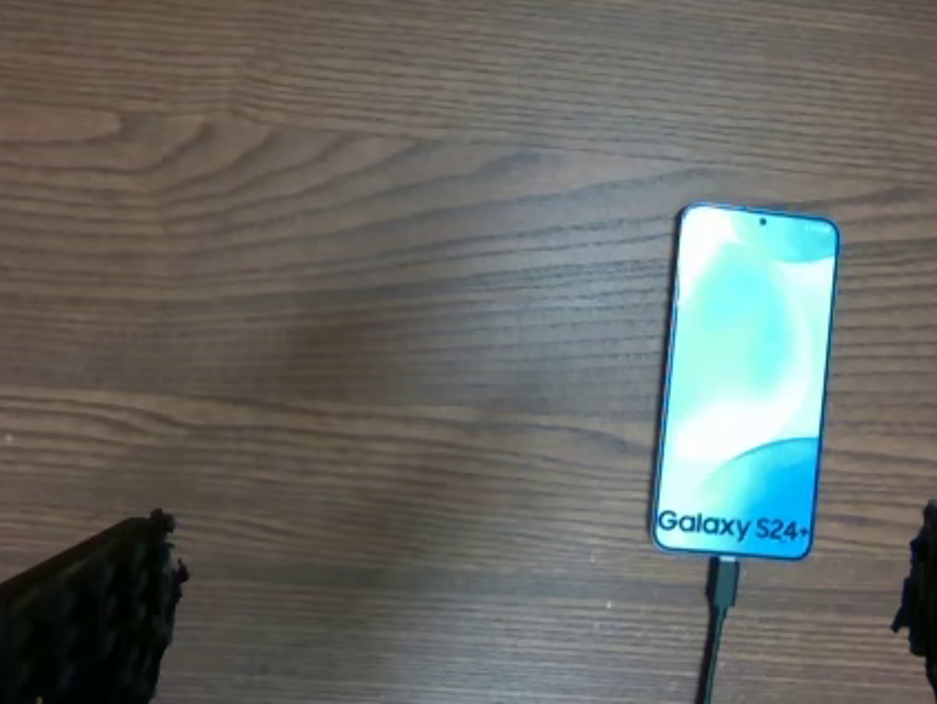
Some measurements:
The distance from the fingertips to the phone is 25.6 cm.
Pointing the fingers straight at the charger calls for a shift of 9.0 cm right and 18.9 cm down.
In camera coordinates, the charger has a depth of 32.5 cm.
